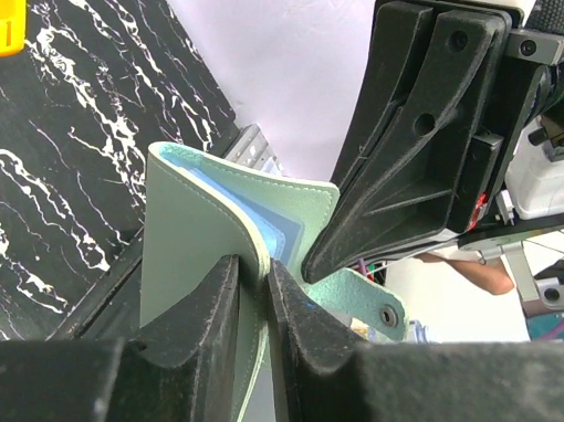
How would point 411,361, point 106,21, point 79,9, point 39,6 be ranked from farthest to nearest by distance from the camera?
point 106,21, point 79,9, point 39,6, point 411,361

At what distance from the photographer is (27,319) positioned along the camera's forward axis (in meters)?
0.326

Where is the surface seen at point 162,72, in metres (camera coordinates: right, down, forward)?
(-0.159, -0.184, 0.565)

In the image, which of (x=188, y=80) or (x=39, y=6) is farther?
(x=188, y=80)

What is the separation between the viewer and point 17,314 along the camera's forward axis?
1.050 feet

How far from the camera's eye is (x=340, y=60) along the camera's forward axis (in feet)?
2.096

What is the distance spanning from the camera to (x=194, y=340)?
76 millimetres

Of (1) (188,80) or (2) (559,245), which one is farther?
(2) (559,245)

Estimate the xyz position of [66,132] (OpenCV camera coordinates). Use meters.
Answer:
(-0.209, -0.077, 0.409)

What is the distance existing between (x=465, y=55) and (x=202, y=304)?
13.7cm

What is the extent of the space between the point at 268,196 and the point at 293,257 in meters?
0.030

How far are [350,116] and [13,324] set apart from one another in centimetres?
54.0

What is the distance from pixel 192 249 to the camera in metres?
0.157

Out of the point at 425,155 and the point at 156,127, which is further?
the point at 156,127

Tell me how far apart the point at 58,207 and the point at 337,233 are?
0.296 metres

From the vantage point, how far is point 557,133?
276mm

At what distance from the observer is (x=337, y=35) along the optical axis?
2.032ft

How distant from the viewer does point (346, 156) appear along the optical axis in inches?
7.63

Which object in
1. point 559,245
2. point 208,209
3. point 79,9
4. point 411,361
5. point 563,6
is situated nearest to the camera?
point 411,361

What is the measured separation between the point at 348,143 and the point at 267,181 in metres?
0.049

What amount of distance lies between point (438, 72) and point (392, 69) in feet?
0.065

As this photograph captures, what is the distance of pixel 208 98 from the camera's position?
0.647 meters

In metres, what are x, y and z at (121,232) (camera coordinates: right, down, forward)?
(-0.164, 0.022, 0.432)
